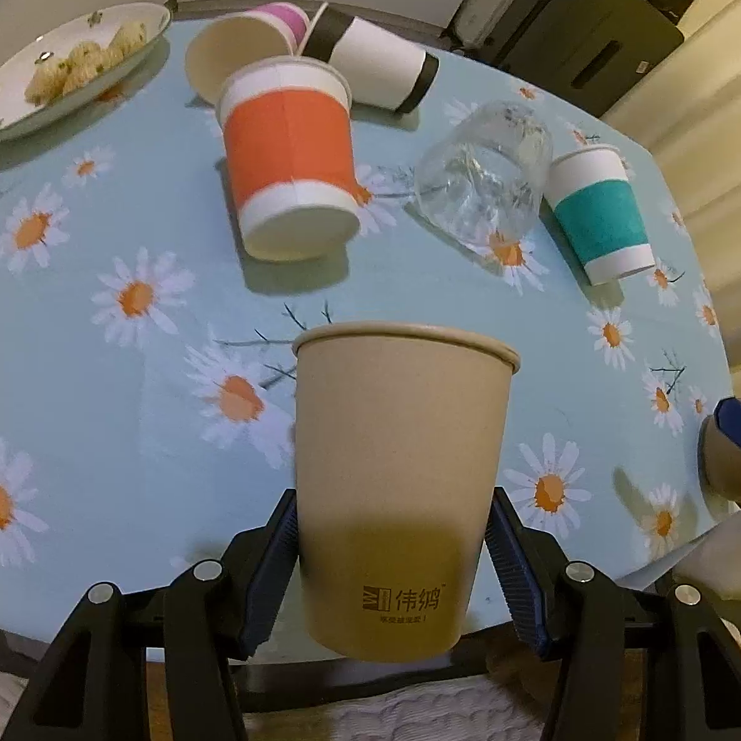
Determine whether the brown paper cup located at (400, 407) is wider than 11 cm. no
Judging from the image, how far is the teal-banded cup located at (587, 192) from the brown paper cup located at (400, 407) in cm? 22.9 cm
